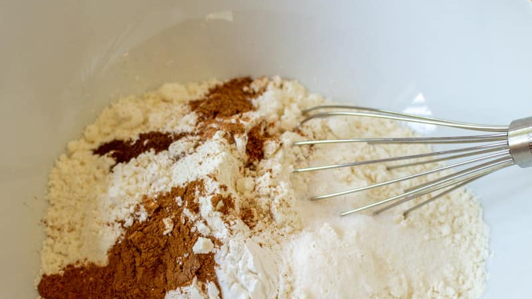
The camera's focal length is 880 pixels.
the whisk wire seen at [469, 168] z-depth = 32.9 cm
